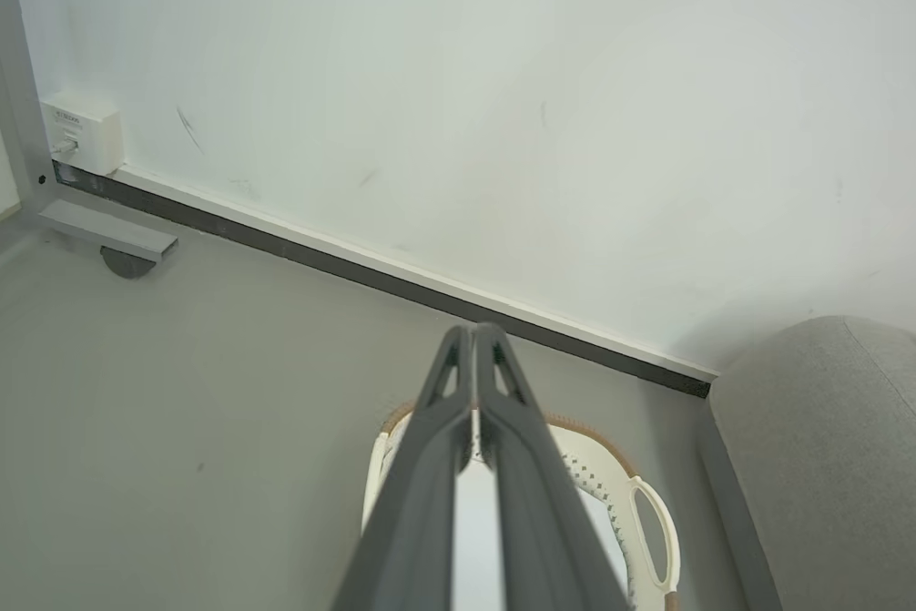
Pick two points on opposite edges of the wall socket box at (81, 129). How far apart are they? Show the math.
Physical size ≈ 10.4 cm
Edge pixels: (79, 96), (85, 170)
Apparent size = √((85 − 79)² + (170 − 96)²) = 74 px
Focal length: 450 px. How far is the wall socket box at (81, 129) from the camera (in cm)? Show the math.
Depth = focal length × physical size / apparent size = 450 × 10.4 / 74 = 63.2 cm
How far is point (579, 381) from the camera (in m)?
0.81
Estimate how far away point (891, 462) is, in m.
0.44
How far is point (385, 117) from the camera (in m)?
0.61
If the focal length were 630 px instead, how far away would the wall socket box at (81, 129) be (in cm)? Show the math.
Depth = focal length × physical size / apparent size = 630 × 10.4 / 74 = 88.5 cm
